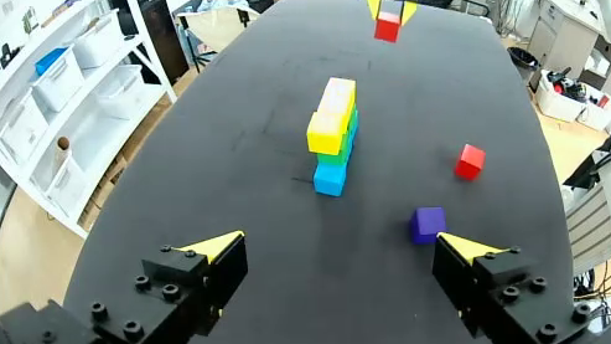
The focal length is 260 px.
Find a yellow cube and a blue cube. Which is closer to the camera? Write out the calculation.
Yellow cube: pixel (325, 132), depth ~ 24.9 cm
Blue cube: pixel (331, 175), depth ~ 28.6 cm
Comparison: 24.9 < 28.6
Closer: yellow cube
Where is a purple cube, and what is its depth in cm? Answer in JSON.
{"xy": [428, 221], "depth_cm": 24.8}
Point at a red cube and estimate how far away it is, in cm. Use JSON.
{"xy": [469, 167], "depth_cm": 29.8}
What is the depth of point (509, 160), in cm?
33.0
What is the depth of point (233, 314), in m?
0.208
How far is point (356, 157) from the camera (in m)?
0.342
